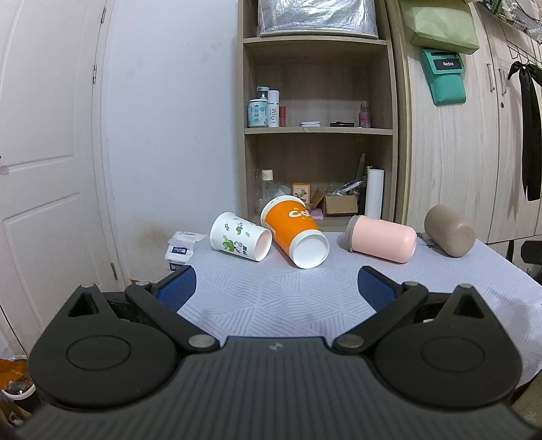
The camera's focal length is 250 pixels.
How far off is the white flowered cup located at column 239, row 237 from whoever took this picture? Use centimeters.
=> I'd say 38.3 cm.
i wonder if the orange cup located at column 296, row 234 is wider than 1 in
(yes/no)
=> Yes
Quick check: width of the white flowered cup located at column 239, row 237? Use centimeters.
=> Roughly 5.8 cm.
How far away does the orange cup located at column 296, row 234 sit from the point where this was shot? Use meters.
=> The depth is 0.366 m.
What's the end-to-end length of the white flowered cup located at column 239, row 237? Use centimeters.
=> Somewhere around 10.1 cm.
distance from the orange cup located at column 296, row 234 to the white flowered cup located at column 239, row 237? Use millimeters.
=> roughly 88 mm
